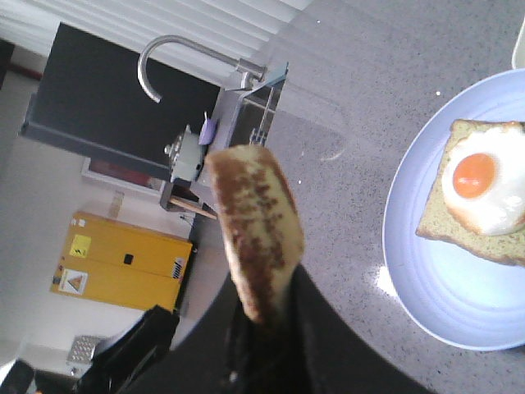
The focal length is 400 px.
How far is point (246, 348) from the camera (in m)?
0.089
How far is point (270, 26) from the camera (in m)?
1.318
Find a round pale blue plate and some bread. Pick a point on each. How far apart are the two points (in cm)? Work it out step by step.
Round pale blue plate: pixel (465, 299), depth ≈ 33.5 cm
Bread: pixel (263, 237), depth ≈ 9.6 cm
Gap across the image ≈ 18.6 cm
Depth gap = 33.5 − 9.6 = 23.9 cm
Straight-line distance = √(gap across the image² + depth gap²) = √(18.6² + 23.9²) = 30.3 cm
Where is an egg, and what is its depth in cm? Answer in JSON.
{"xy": [484, 172], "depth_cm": 31.4}
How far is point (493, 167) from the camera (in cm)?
31.0
